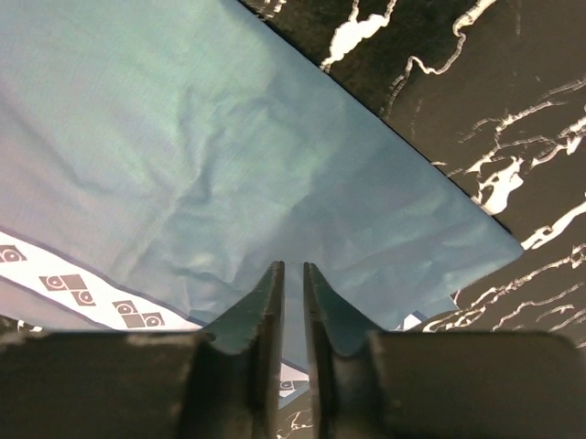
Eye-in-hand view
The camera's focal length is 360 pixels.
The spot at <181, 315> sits 28cm from the camera.
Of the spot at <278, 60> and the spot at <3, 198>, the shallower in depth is the spot at <278, 60>.
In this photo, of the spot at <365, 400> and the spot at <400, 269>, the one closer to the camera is the spot at <365, 400>.
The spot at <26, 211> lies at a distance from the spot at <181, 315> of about 13cm.
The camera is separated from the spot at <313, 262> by 24cm.
